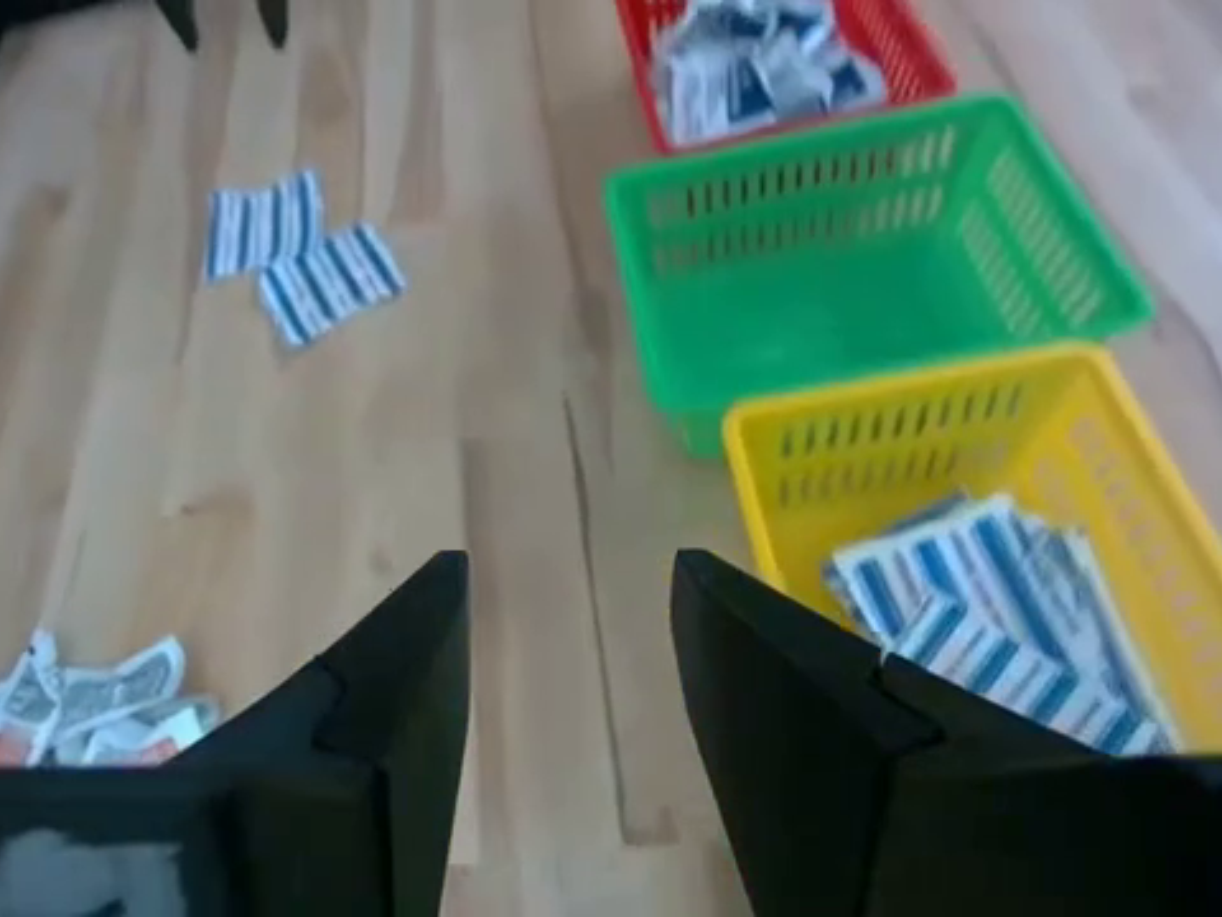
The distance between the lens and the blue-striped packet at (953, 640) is 24.2cm.
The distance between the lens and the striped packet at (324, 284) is 39.5cm.
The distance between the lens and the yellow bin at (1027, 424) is 26.3cm.
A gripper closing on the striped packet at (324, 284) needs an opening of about 6.4cm.
